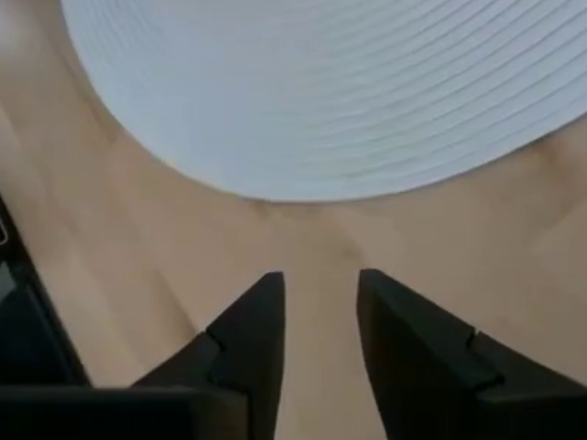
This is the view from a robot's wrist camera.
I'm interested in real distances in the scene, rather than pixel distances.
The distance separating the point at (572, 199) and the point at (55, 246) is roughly 28.0 centimeters.
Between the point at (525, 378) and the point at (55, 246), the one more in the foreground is the point at (525, 378).
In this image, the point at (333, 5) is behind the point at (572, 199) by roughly 3.4 centimeters.
